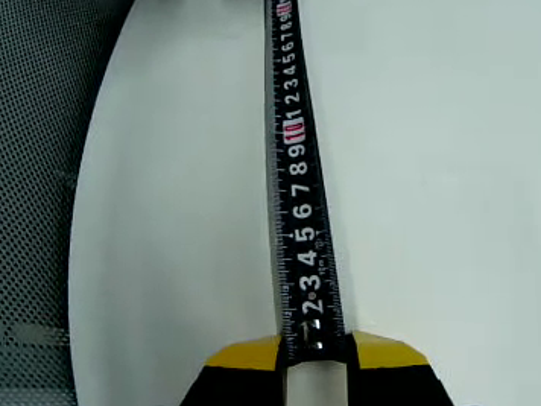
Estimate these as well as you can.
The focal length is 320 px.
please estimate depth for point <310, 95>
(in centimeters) ~16.0 cm.
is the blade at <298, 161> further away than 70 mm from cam Yes.
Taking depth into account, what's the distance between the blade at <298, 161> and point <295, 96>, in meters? ~0.038 m.
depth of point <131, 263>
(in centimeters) ~15.3 cm.
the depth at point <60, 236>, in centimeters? ~18.3 cm.
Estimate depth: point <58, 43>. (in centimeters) ~19.6 cm.
